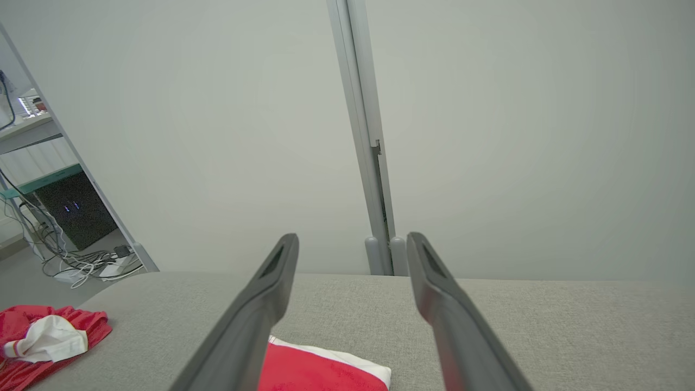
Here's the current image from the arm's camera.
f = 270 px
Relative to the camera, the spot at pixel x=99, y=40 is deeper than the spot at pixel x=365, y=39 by 14.8 cm.
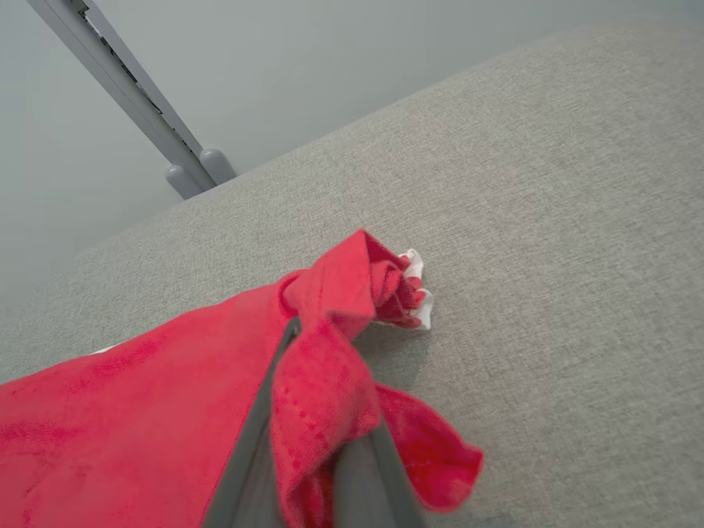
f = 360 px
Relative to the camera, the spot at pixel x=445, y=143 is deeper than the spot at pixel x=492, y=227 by 5.4 cm.
